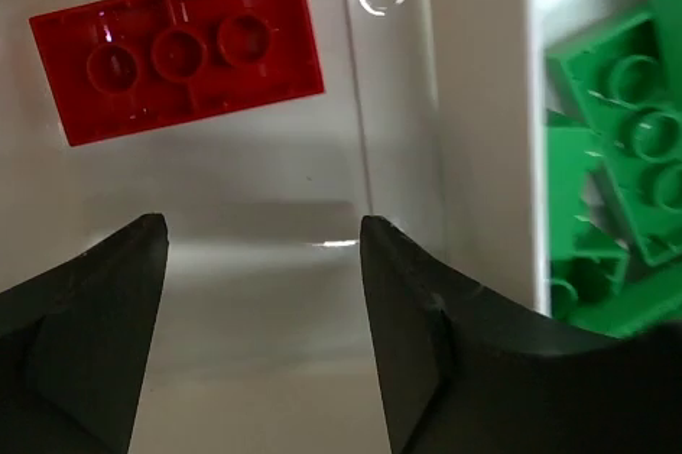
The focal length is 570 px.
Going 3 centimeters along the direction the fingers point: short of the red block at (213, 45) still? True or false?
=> false
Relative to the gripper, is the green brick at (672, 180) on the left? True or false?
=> false
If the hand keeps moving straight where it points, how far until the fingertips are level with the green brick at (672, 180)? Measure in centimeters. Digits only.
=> 0.8
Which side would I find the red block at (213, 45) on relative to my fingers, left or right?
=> left
